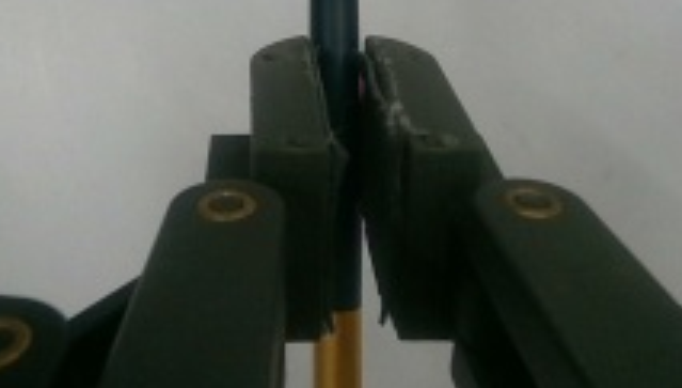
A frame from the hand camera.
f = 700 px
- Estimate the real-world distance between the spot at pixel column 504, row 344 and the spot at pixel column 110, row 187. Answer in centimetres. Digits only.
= 10.7
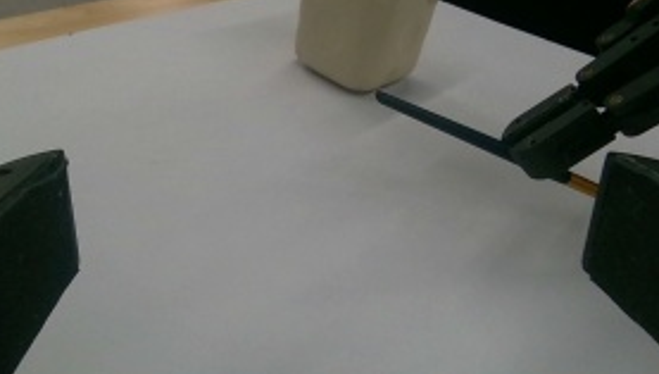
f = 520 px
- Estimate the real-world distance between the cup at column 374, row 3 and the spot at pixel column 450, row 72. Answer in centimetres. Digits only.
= 13.0
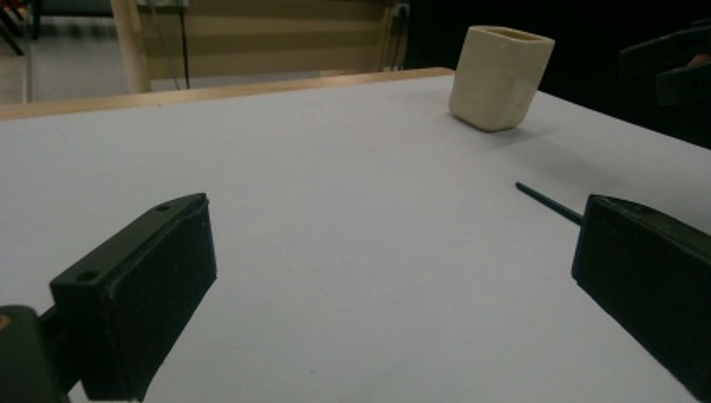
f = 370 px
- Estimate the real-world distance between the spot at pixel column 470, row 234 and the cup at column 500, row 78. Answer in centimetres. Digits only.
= 22.5
